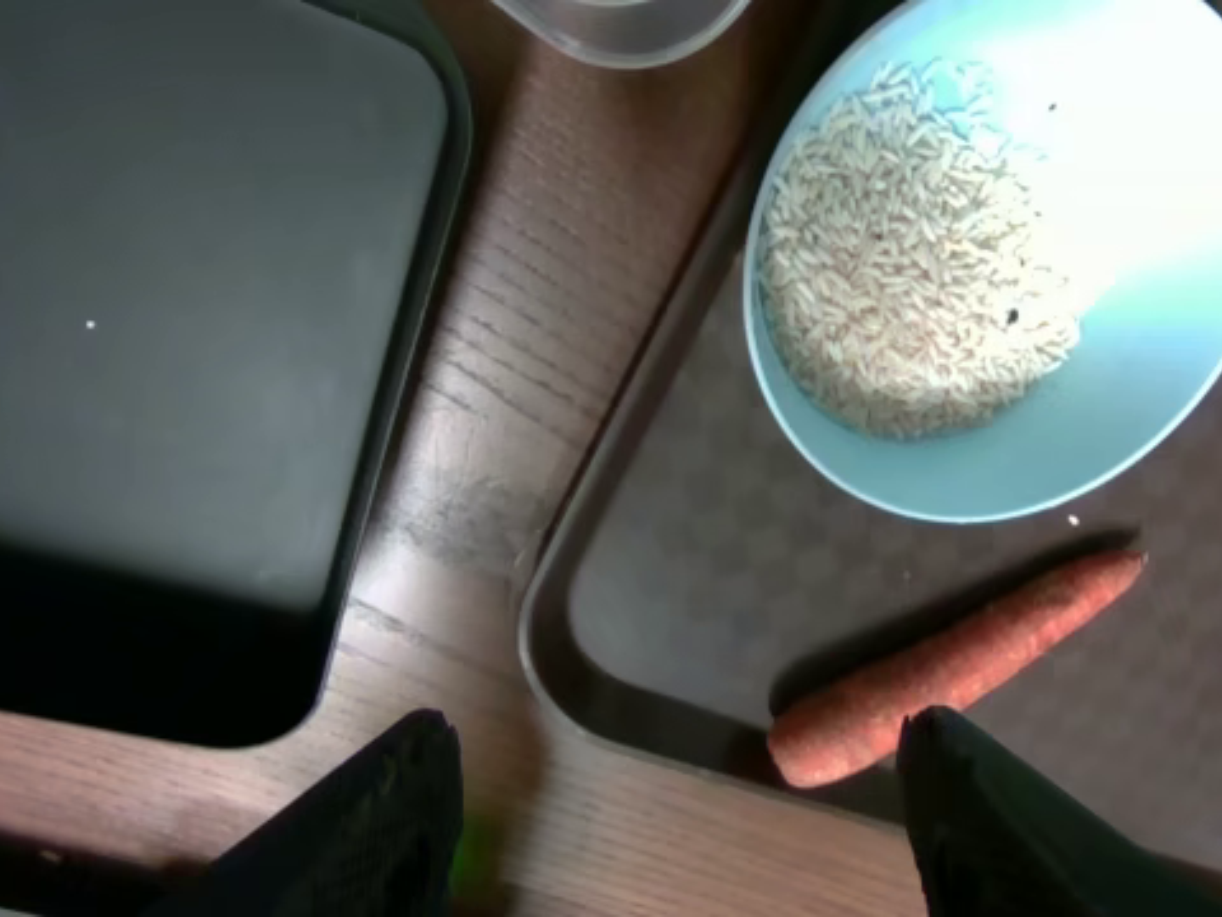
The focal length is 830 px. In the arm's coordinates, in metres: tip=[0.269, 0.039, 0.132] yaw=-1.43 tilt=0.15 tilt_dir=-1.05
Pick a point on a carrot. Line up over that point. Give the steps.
Carrot: pixel (833, 734)
Spot straight below the gripper: (597, 377)
Offset right in the picture ≈ 0.068 m
Offset up in the picture ≈ -0.108 m
Picture right, in the arm's axes = (cos(yaw), sin(yaw)) = (cos(-1.43), sin(-1.43)) = (0.140, -0.990)
Picture up, in the arm's axes = (-sin(yaw), cos(yaw)) = (0.990, 0.140)
Move = offset right * picture right + offset up * picture up = 0.068 * (0.140, -0.990) + (-0.108) * (0.990, 0.140) = (-0.097, -0.082) m
Target = tip + move = (0.269, 0.039) + (-0.097, -0.082) = (0.172, -0.043) m
Distance to move = sqrt((-0.097)^2 + (-0.082)^2) = 0.127 m
Lined up before the move (within 0.02 m)? 0.127 >= 0.02, so no
